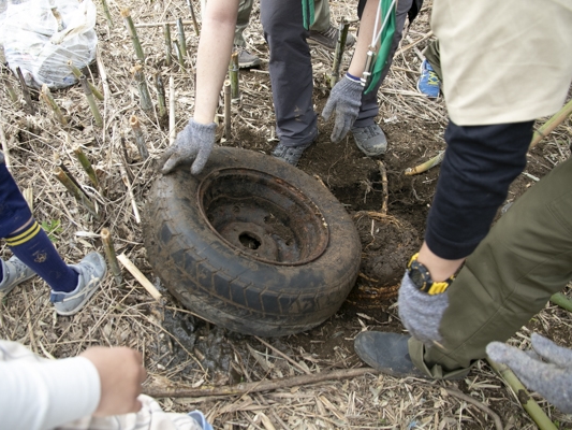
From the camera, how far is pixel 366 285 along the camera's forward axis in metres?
2.44

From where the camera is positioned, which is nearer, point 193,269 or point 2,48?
point 193,269

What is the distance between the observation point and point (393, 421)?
2.05 metres

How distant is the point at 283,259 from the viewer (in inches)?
99.0

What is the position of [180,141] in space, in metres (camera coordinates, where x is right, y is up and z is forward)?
(-0.55, 0.39, 2.19)

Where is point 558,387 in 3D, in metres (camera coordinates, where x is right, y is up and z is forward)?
(0.76, -0.48, 1.19)

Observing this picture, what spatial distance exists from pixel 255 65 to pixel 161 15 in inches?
45.8

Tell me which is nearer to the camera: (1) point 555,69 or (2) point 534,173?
(1) point 555,69

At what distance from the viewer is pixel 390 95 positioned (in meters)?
3.68

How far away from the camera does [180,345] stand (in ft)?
6.91

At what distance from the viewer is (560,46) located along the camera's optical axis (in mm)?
1047

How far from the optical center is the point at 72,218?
2.49 metres

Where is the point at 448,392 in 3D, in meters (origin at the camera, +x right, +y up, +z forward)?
(0.82, -0.90, 2.15)

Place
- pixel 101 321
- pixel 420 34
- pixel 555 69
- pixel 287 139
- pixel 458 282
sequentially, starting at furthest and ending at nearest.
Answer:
1. pixel 420 34
2. pixel 287 139
3. pixel 101 321
4. pixel 458 282
5. pixel 555 69

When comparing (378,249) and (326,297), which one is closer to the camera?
(326,297)

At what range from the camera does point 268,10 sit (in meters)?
2.56

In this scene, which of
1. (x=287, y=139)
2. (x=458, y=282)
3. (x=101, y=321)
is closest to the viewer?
(x=458, y=282)

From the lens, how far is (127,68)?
11.4 ft

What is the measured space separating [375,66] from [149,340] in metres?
1.77

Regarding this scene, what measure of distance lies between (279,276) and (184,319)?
1.94 ft

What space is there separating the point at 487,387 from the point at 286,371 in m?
1.06

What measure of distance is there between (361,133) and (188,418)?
2388mm

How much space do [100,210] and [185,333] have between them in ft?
3.16
